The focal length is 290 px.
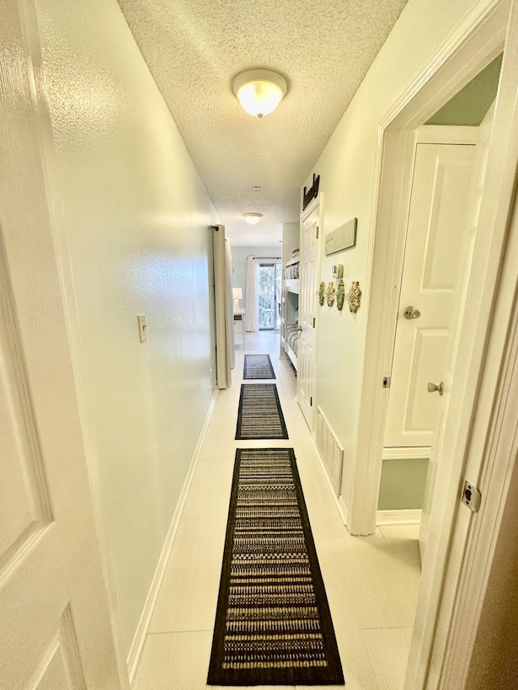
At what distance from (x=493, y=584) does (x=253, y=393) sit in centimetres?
318

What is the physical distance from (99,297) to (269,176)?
245 centimetres

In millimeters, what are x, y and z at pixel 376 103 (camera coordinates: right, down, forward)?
(541, -1106, 1317)

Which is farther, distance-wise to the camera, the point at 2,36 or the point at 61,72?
the point at 61,72

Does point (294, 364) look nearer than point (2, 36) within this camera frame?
No

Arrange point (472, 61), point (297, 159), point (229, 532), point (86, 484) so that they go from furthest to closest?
point (297, 159) > point (229, 532) > point (472, 61) > point (86, 484)

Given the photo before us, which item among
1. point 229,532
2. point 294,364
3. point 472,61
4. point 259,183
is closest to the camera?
point 472,61

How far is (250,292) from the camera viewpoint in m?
7.86

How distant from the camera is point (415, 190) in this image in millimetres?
1415

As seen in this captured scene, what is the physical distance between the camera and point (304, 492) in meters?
2.00

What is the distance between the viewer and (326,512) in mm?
1816

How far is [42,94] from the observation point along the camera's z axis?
53cm

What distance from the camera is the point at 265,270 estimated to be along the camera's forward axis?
819cm

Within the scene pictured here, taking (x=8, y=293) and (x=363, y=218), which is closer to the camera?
(x=8, y=293)

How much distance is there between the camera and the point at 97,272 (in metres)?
0.90

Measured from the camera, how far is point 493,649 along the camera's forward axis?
72 cm

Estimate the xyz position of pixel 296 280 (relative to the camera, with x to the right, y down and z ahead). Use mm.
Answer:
(540, -916, 4055)

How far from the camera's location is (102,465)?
0.90 meters

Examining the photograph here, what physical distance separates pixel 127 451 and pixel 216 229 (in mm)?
3021

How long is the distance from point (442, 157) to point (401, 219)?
40 centimetres

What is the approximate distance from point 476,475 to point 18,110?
3.76 feet

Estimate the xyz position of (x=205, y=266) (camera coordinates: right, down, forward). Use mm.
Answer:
(-563, -817, 3002)

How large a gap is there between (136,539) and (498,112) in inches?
68.7
